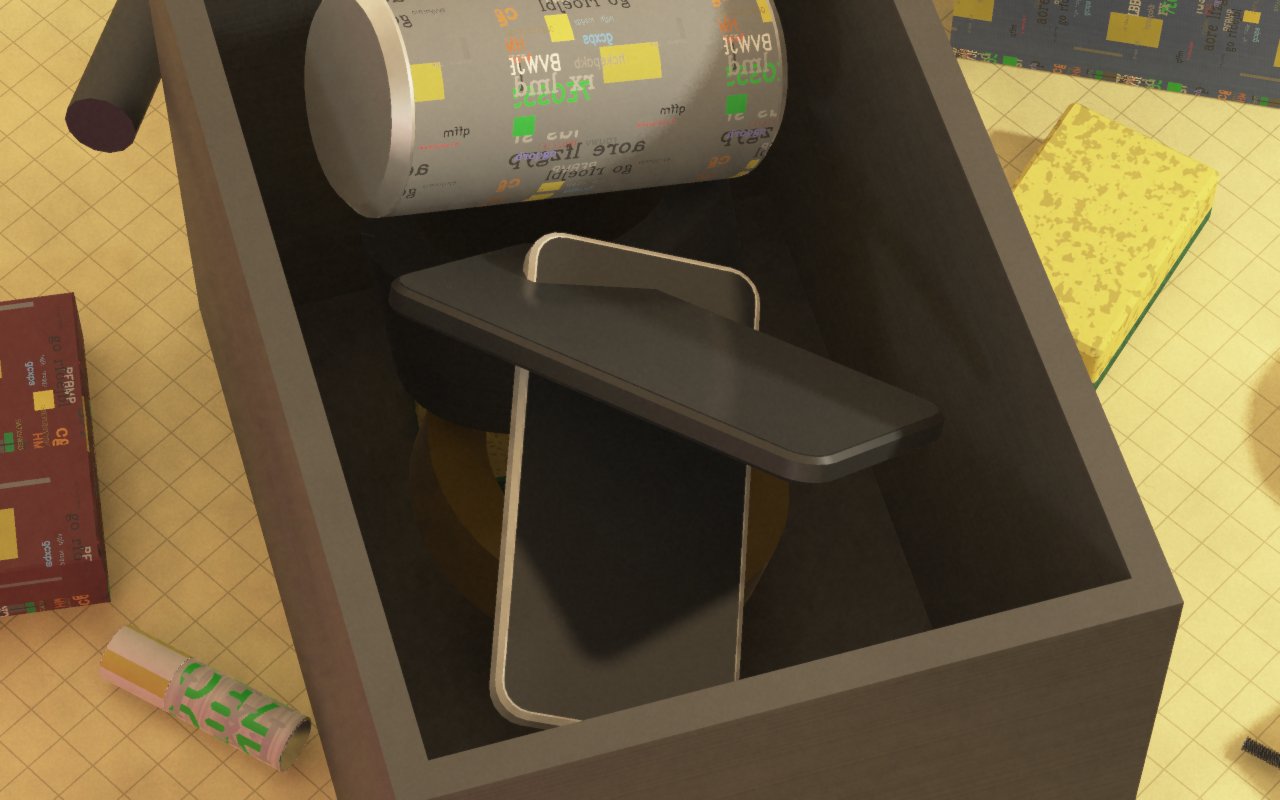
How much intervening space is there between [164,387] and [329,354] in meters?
0.054

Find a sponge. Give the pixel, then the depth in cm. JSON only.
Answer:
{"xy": [1110, 224], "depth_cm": 127.1}

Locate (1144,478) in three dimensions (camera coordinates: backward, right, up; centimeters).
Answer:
(-125.0, 16.0, -2.5)

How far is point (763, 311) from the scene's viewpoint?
4.199 ft

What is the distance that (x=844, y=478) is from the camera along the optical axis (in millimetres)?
1247

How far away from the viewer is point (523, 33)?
106.7 cm

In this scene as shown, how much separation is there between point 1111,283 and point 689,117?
21.9cm

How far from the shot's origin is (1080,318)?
4.107 feet

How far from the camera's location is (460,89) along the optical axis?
1.056m

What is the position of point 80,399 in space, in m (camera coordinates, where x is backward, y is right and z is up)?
(-1.231, -0.174, 0.000)

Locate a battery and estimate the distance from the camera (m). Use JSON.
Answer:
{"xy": [205, 697], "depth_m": 1.188}

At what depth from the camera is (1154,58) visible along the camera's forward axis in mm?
1317

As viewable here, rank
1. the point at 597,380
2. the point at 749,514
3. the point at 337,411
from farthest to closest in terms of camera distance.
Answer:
1. the point at 337,411
2. the point at 749,514
3. the point at 597,380

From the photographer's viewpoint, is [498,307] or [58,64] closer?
[498,307]

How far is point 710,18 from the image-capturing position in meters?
1.093

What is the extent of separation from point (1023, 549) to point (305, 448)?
0.684 ft

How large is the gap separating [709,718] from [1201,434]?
349mm

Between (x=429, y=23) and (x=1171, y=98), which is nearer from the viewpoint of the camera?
(x=429, y=23)

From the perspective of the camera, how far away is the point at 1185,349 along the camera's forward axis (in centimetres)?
127.6
